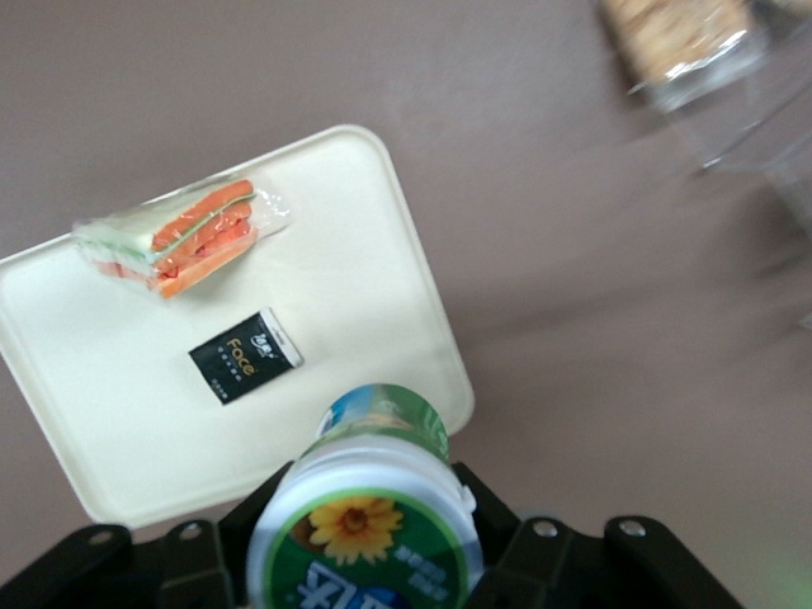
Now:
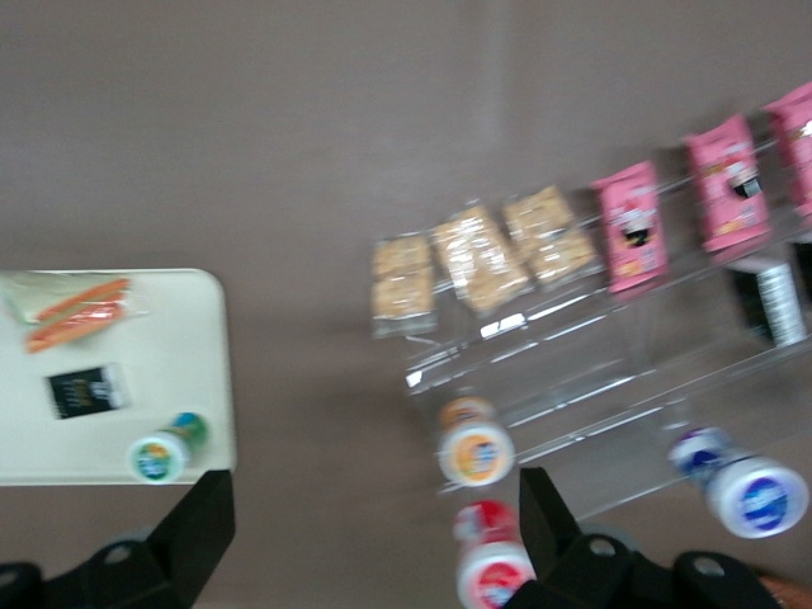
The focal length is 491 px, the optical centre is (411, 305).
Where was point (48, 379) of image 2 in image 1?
[190, 355]
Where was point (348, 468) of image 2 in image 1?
[637, 354]
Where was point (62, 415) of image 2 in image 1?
[223, 399]
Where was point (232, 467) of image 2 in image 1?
[470, 403]
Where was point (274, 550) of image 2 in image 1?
[558, 500]
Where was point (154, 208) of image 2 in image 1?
[253, 63]
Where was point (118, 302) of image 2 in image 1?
[247, 216]
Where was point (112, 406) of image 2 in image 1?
[286, 364]
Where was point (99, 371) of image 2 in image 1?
[255, 320]
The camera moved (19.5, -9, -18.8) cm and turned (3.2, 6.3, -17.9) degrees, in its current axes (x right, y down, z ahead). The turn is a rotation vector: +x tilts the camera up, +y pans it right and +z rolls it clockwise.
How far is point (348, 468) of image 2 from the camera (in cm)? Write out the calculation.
In image 1: (637, 354)
Lens distortion: small
Corrected for the turn = (637, 354) rotated by (-3.2, -6.3, 17.9) degrees = (548, 436)
Shift in x = 548 − 348 = 200 px
Pixels from centre = 548 − 411 = 137 px
Depth = (focal length × move right − pixels from centre × move ahead) ÷ shift = (491 × 19.5 − 137 × (-18.8)) ÷ 200 = (9574.5 − (-2575.6)) ÷ 200 = 12150.1 ÷ 200 = 60.8 cm
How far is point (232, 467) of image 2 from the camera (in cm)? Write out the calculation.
In image 1: (470, 403)
Lens distortion: small
Corrected for the turn = (470, 403) rotated by (-3.2, -6.3, 17.9) degrees = (380, 436)
Shift in x = 380 − 232 = 148 px
Pixels from centre = 380 − 411 = -31 px
Depth = (focal length × move right − pixels from centre × move ahead) ÷ shift = (491 × 19.5 − (-31) × (-18.8)) ÷ 148 = (9574.5 − 582.8) ÷ 148 = 8991.7 ÷ 148 = 60.8 cm
